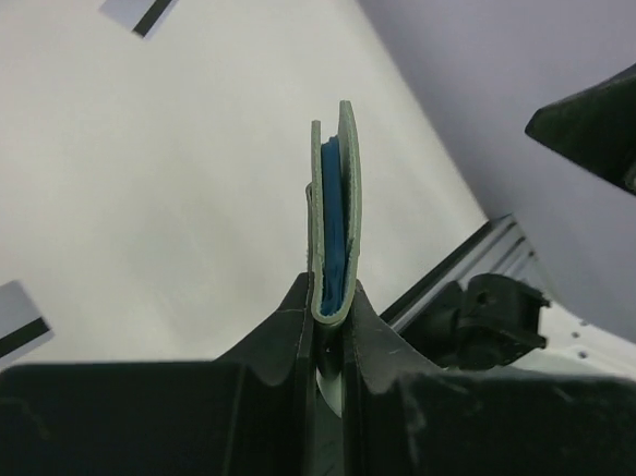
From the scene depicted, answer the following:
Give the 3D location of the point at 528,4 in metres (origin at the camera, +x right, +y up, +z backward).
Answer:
(0.289, 0.320, -0.570)

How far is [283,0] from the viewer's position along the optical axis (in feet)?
1.944

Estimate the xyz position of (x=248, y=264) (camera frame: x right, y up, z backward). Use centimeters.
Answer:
(-7.1, -2.7, -43.9)

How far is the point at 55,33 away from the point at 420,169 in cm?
47.7

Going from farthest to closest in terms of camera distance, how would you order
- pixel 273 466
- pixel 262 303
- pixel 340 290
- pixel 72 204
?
pixel 262 303, pixel 72 204, pixel 340 290, pixel 273 466

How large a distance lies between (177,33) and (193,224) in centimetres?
23.2

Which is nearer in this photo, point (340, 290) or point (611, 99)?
point (340, 290)

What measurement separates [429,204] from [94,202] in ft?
1.435

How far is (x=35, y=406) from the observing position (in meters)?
0.033

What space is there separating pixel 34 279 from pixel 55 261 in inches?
0.77

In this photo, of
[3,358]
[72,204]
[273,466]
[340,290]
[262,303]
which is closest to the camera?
[273,466]

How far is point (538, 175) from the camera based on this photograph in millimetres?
665

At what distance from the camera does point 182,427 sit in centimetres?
3.3

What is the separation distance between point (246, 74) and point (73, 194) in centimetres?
24.9

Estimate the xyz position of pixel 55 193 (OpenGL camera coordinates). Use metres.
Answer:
(-0.224, 0.038, -0.364)

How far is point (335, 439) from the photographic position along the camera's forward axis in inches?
16.60

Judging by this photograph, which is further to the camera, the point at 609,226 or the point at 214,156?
the point at 609,226

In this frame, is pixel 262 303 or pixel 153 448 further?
pixel 262 303

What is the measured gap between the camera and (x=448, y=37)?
2.171 ft

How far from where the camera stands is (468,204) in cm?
67.6

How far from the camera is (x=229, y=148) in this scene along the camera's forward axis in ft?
1.544

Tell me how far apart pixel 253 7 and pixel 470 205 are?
432 mm

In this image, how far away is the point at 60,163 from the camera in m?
0.374
